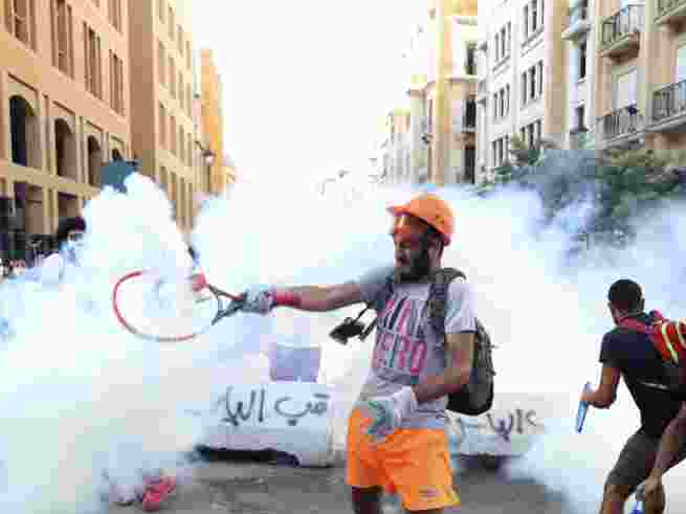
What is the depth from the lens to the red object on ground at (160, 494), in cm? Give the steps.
Edges: (170, 476), (143, 510)
Actual span across the view ~ 27.5 cm
Span in pixels = sqrt((170 - 143)**2 + (510 - 476)**2) = 43 px
Focal length ~ 800 px
Depth = focal length * actual span / span in pixels = 800 * 27.5 / 43 = 511.6 cm
